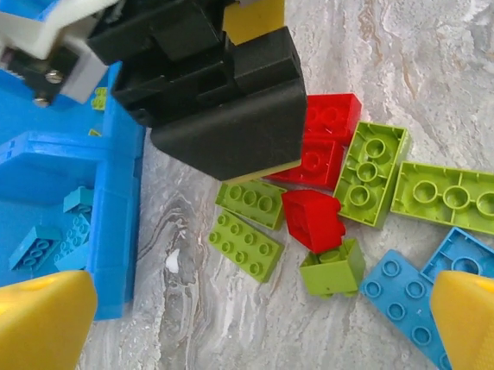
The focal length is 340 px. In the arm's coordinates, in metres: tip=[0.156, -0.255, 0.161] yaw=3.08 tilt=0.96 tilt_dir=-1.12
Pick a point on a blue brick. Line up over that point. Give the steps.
Blue brick: pixel (408, 305)
Spot straight below the gripper: (391, 287)
Gap right in the picture ≈ 0.009 m
Gap up in the picture ≈ -0.008 m
Picture right, in the arm's axes = (cos(yaw), sin(yaw)) = (cos(3.08), sin(3.08)) = (-0.998, 0.062)
Picture up, in the arm's axes = (-sin(yaw), cos(yaw)) = (-0.062, -0.998)
Move = gap right × picture right + gap up × picture up = 0.009 × (-0.998, 0.062) + (-0.008) × (-0.062, -0.998) = (-0.008, 0.009) m
New position = tip + move = (0.156, -0.255) + (-0.008, 0.009) = (0.148, -0.246) m
Distance to move = √((-0.008)² + 0.009²) = 0.012 m
Already lined up (within 0.02 m)? 0.012 < 0.02, so yes
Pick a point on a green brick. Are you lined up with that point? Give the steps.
Green brick: pixel (245, 245)
Spot straight below the gripper: (391, 287)
Gap right in the picture ≈ -0.108 m
Gap up in the picture ≈ 0.031 m
Picture right, in the arm's axes = (cos(yaw), sin(yaw)) = (cos(3.08), sin(3.08)) = (-0.998, 0.062)
Picture up, in the arm's axes = (-sin(yaw), cos(yaw)) = (-0.062, -0.998)
Move = gap right × picture right + gap up × picture up = -0.108 × (-0.998, 0.062) + 0.031 × (-0.062, -0.998) = (0.106, -0.038) m
New position = tip + move = (0.156, -0.255) + (0.106, -0.038) = (0.262, -0.293) m
Distance to move = √(0.106² + (-0.038)²) = 0.113 m
Lined up (within 0.02 m)? 0.113 ≥ 0.02, so no
